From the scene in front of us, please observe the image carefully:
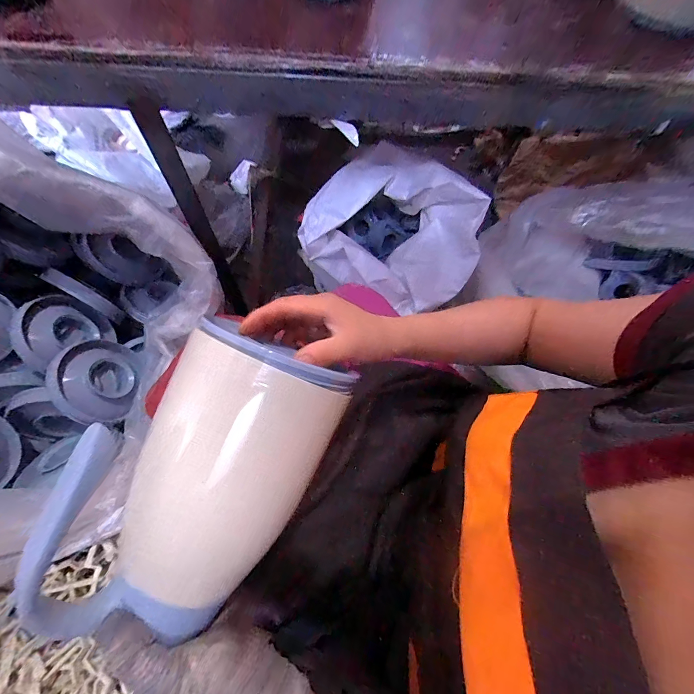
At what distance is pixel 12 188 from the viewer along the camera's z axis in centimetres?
40.6

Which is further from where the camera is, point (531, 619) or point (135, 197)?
point (135, 197)

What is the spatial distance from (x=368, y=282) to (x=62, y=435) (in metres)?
0.602

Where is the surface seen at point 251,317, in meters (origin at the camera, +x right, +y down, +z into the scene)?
(-0.081, -0.025, 0.278)

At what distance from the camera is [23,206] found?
16.73 inches

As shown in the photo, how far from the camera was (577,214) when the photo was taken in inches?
26.08

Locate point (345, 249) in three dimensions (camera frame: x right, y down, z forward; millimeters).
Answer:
(-2, -198, 662)

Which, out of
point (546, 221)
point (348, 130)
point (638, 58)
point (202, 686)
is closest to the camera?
point (202, 686)

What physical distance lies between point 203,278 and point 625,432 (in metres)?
0.557

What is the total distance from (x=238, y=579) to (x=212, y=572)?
22mm

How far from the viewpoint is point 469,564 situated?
23.2cm

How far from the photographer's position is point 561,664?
17.1 cm

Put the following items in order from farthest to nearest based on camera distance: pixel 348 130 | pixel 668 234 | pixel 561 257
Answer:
pixel 561 257 → pixel 668 234 → pixel 348 130

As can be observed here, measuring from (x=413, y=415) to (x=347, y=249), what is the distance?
14.56 inches

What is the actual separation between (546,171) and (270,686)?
4.157 ft

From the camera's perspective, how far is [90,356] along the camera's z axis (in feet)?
1.744

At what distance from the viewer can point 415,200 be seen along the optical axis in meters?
0.658

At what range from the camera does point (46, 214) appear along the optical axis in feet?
1.451

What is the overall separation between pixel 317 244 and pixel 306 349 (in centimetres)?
45.9

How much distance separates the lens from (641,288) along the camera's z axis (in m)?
0.792

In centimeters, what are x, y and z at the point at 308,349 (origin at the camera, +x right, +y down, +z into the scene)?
(-3.0, 0.2, 25.9)

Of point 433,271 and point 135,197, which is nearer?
point 135,197
